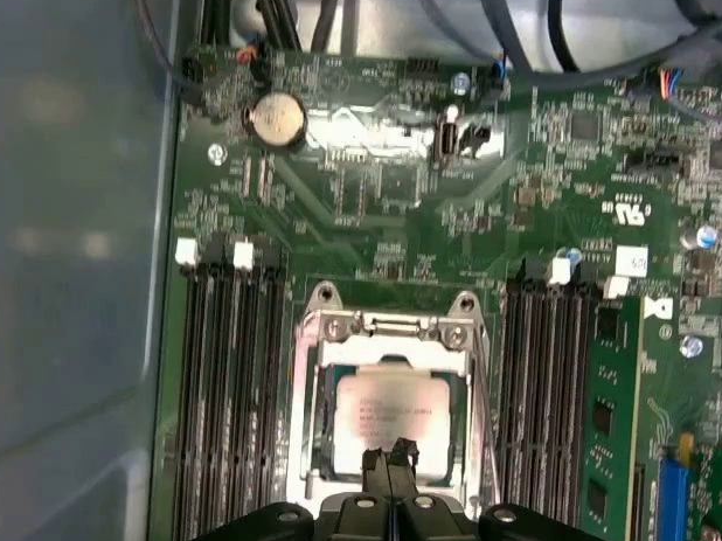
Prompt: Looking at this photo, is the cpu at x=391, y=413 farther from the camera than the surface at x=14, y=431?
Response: Yes.

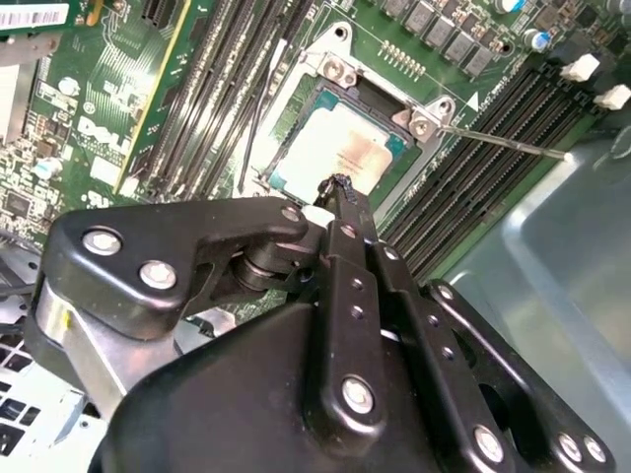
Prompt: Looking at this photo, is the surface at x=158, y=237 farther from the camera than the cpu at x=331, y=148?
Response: No.

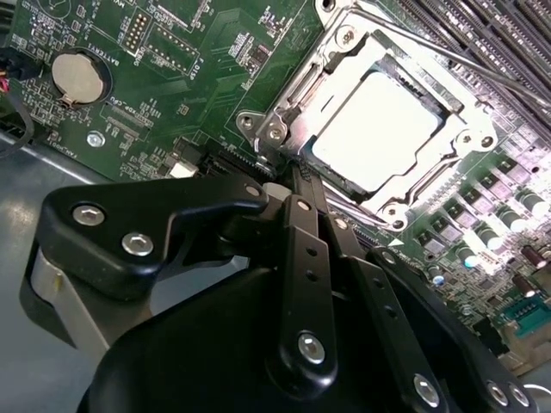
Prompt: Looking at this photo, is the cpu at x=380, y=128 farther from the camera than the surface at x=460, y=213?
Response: No.

